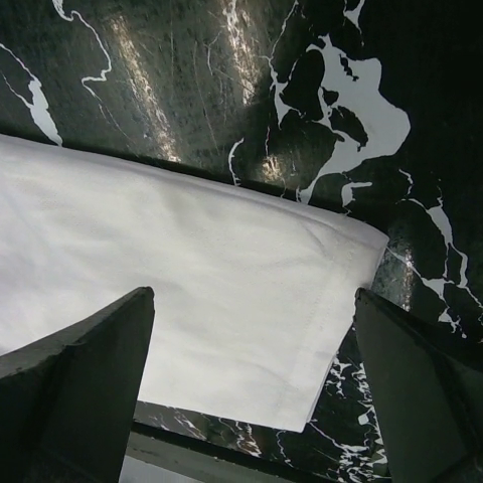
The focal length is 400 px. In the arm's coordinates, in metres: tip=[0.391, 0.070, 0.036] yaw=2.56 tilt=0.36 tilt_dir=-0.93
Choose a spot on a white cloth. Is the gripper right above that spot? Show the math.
White cloth: at (46, 231)
Spot straight below the gripper: (272, 250)
Gap right in the picture ~ -0.131 m
Gap up in the picture ~ -0.025 m, after correcting for the viewing angle (in raw pixels, the point is above the landing spot)
Picture right, in the arm's axes = (cos(yaw), sin(yaw)) = (cos(2.56), sin(2.56)) = (-0.836, 0.549)
Picture up, in the arm's axes = (-sin(yaw), cos(yaw)) = (-0.549, -0.836)
Move = gap right * picture right + gap up * picture up = -0.131 * (-0.836, 0.549) + (-0.025) * (-0.549, -0.836) = (0.123, -0.051) m
New position = tip + move = (0.391, 0.070) + (0.123, -0.051) = (0.514, 0.019) m
Distance to move = sqrt(0.123**2 + (-0.051)**2) = 0.133 m
Lined up (within 0.02 m)? 0.133 >= 0.02, so no
